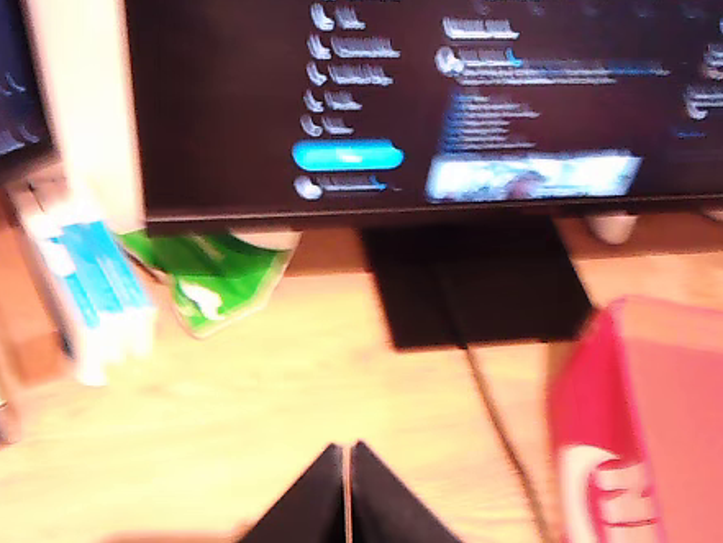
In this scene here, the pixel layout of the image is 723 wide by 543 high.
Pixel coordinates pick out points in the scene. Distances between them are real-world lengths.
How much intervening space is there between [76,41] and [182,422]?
0.26 meters

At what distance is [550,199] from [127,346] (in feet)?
1.05

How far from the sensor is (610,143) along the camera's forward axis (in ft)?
1.68

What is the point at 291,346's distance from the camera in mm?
573

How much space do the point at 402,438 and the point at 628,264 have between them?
295mm

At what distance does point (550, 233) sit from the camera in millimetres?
691

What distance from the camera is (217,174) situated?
455 millimetres

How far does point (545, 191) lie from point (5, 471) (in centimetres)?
40.9

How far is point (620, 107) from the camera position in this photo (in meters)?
0.49

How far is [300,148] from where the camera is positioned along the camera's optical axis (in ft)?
1.50

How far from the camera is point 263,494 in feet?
1.60

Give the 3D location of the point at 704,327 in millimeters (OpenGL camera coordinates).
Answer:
(220, -36, -488)

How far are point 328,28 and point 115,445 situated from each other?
30.4cm

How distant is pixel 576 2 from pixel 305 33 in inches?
6.08

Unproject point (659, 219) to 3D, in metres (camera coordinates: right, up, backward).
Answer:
(0.289, 0.050, -0.741)

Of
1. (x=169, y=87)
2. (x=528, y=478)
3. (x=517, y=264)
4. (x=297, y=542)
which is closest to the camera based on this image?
(x=297, y=542)

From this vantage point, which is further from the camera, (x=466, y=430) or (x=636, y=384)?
(x=466, y=430)

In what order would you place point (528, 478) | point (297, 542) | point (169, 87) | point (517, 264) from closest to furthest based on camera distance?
point (297, 542)
point (169, 87)
point (528, 478)
point (517, 264)

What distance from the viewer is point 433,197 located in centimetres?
51.1

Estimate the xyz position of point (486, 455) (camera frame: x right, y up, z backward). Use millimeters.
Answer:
(90, -133, -535)

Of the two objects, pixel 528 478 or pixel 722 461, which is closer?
pixel 722 461

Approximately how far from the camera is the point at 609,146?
515mm

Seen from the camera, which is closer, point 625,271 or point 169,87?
point 169,87
